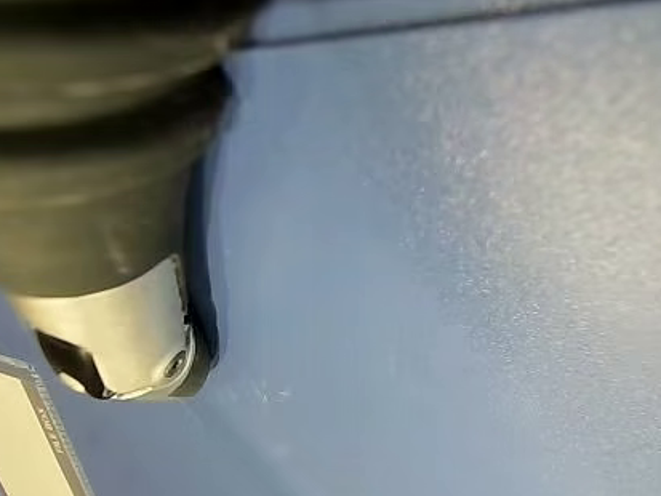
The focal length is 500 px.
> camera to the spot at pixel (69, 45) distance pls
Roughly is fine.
6 cm
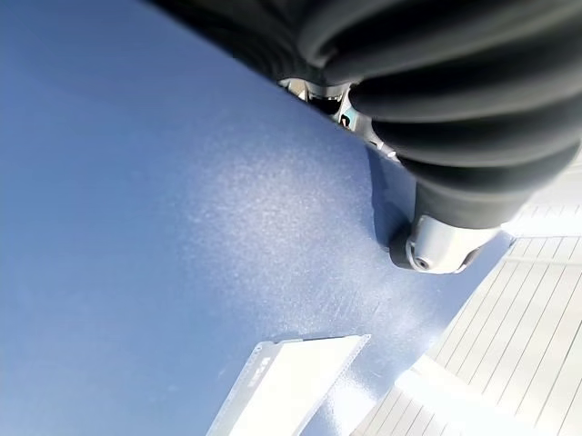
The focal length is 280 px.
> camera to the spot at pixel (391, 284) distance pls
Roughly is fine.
15 cm
